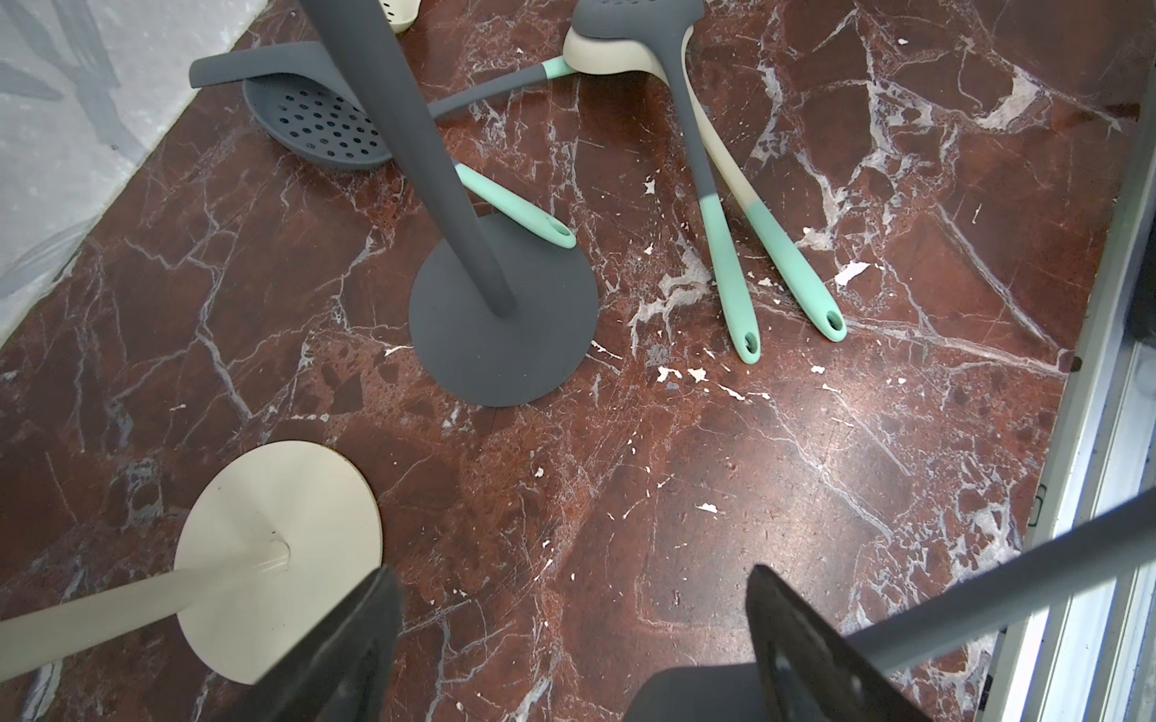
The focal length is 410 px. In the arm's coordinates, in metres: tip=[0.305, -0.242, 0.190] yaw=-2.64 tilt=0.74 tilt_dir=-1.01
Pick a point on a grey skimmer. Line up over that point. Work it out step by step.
Grey skimmer: at (325, 126)
Going straight down, the gripper lands at: (591, 516)
Error right in the picture: about -0.186 m
Error up in the picture: about 0.251 m
Picture right, in the arm's axes = (cos(yaw), sin(yaw)) = (cos(-2.64), sin(-2.64)) = (-0.877, -0.481)
Picture up, in the arm's axes = (-sin(yaw), cos(yaw)) = (0.481, -0.877)
Move = error right * picture right + error up * picture up = -0.186 * (-0.877, -0.481) + 0.251 * (0.481, -0.877) = (0.284, -0.131) m
New position = tip + move = (0.305, -0.242) + (0.284, -0.131) = (0.589, -0.373) m
Length of the move = sqrt(0.284^2 + (-0.131)^2) = 0.313 m
Lined up before moving (within 0.02 m)? 0.313 >= 0.02, so no
